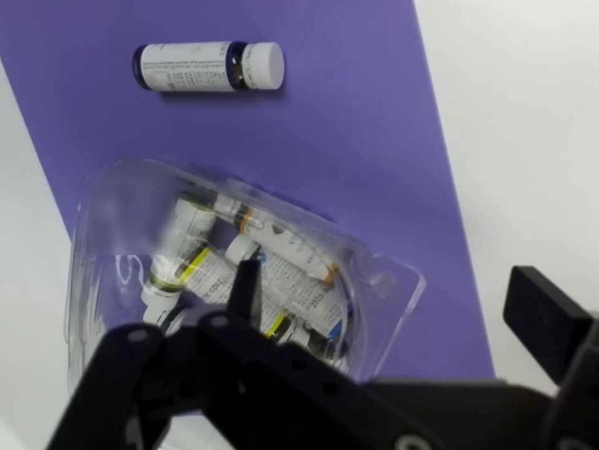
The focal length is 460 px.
Prompt: Which one is more in the foreground, the spot at (266,145) or the spot at (395,53)?
[a] the spot at (395,53)
[b] the spot at (266,145)
Response: [a] the spot at (395,53)

Prompt: Tell me the distance from the viewpoint to the spot at (488,182).
[a] 5.8in
[b] 19.1in
[c] 12.8in
[d] 8.6in
Response: [d] 8.6in

Prompt: Estimate depth: the loose bottle at (211,65).
[a] 8.9in
[b] 14.0in
Response: [a] 8.9in

Prompt: i need the depth for the spot at (364,45)
[a] 4.5in
[b] 8.7in
[c] 16.9in
[d] 32.6in
Response: [b] 8.7in

